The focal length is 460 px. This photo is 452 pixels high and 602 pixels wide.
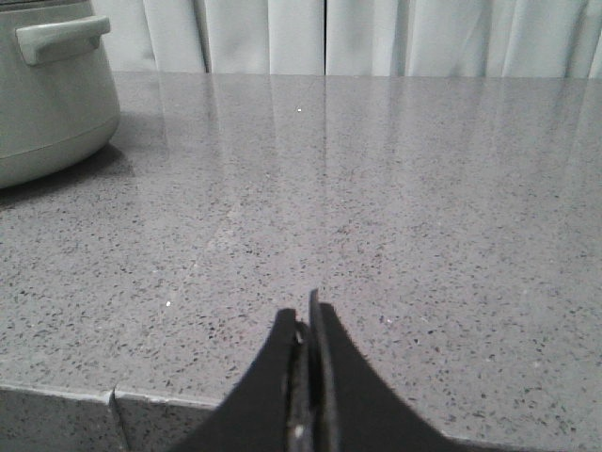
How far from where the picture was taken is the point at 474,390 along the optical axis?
19.3 centimetres

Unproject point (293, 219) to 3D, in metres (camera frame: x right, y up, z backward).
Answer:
(-0.003, -0.003, -0.326)

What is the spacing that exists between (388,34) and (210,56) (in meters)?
0.289

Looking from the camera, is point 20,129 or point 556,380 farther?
point 20,129

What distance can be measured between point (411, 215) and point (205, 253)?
0.145 m

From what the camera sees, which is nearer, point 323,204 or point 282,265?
point 282,265

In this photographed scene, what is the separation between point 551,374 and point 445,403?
51 mm

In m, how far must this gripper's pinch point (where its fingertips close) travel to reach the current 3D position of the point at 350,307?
0.128

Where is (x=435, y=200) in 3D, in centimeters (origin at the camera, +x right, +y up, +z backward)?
(10.3, 1.1, -34.7)

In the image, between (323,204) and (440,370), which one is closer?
(440,370)

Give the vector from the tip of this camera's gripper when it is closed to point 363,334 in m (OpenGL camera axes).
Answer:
(0.029, -0.026, -0.106)

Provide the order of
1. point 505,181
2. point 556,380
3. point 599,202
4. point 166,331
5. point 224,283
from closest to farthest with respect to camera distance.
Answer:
point 556,380, point 166,331, point 224,283, point 599,202, point 505,181

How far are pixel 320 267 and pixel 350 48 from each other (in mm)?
536

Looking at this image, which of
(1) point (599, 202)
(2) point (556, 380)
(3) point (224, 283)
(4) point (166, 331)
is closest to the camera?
(2) point (556, 380)

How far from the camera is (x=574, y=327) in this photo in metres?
0.225

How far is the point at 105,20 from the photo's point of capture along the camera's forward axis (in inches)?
13.84

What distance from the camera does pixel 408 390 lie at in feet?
0.637

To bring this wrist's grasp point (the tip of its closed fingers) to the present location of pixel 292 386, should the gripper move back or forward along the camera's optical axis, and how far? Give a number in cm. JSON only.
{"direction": "back", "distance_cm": 3.6}

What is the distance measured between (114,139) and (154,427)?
36.0cm

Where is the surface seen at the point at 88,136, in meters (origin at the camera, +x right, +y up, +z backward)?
(-0.175, 0.066, -0.390)

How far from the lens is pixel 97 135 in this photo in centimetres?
40.1

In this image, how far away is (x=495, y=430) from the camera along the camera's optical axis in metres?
0.177

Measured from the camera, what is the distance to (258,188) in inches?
14.70

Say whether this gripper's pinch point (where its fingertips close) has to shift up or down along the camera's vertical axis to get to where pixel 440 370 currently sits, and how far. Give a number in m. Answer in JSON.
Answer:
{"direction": "down", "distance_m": 0.036}

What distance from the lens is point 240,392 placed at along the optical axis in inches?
3.04

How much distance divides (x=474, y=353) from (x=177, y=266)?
0.170m

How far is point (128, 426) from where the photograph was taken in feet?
0.656
